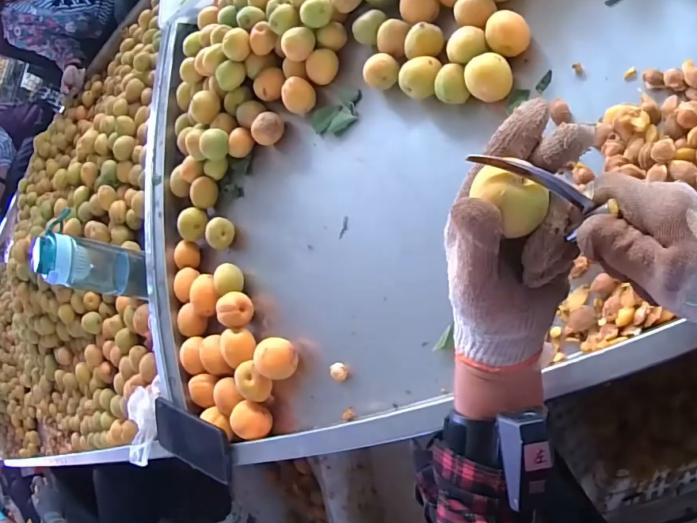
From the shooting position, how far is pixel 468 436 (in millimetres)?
309

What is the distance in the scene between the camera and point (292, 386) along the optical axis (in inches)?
24.29

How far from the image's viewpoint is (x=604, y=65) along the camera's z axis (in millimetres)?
404

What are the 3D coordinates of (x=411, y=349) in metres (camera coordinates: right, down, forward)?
(0.063, 0.091, 0.504)

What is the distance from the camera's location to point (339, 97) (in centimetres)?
61.7

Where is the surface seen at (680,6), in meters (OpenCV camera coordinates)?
(0.324, -0.269, 0.366)

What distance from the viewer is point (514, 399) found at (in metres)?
0.309

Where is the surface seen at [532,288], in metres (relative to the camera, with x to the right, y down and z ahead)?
(0.112, 0.017, 0.283)

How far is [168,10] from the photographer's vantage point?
0.890 meters

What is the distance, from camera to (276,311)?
63.7cm

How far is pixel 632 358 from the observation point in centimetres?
31.2

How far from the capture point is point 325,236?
1.961 ft
